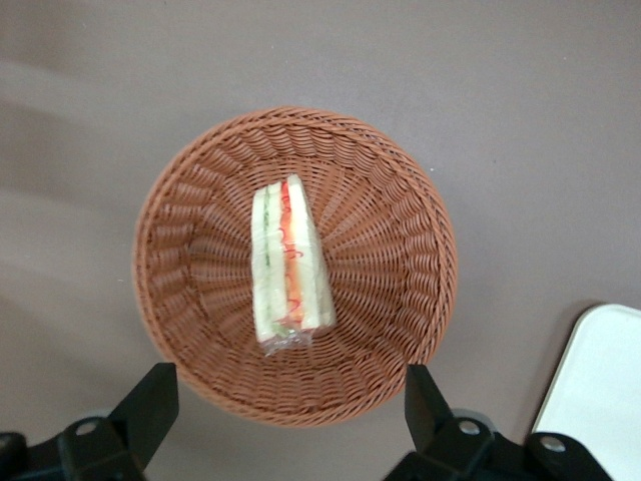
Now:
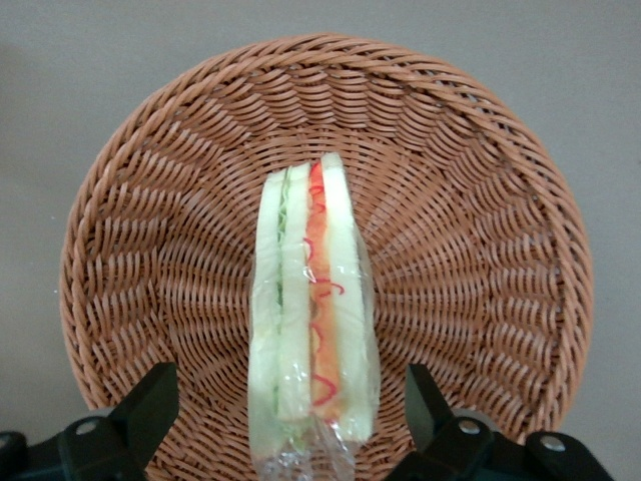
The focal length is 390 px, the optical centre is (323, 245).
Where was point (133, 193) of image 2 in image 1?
[172, 210]
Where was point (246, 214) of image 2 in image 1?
[244, 217]
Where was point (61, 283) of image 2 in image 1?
[133, 268]
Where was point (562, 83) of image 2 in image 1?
[440, 115]
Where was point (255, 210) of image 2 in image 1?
[249, 214]
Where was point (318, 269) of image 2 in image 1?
[288, 244]
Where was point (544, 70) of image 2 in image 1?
[427, 108]
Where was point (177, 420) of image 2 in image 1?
[211, 355]
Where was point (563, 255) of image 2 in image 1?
[434, 224]
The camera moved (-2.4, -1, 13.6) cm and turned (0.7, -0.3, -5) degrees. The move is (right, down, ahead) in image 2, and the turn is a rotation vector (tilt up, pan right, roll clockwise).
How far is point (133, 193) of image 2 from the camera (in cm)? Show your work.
Match in image 1: (172, 210)
Lens distortion: small
Without the rotation = (172, 210) rotated by (-0.7, 0.3, 5) degrees = (178, 202)
Parallax in x = 178 - 133 = 45 px
Pixels from centre = 178 - 323 = -145 px
Depth = (focal length * move right - pixels from centre * move ahead) / parallax = (390 * (-2.4) - (-145) * 13.6) / 45 = (-936 - (-1972)) / 45 = 1036 / 45 = 23.0 cm
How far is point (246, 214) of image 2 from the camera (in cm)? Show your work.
Match in image 1: (244, 217)
Lens distortion: small
Without the rotation = (244, 217) rotated by (-0.7, 0.3, 5) degrees = (249, 215)
Parallax in x = 249 - 246 = 3 px, too small to triangulate
Depth ~ 24.8 cm
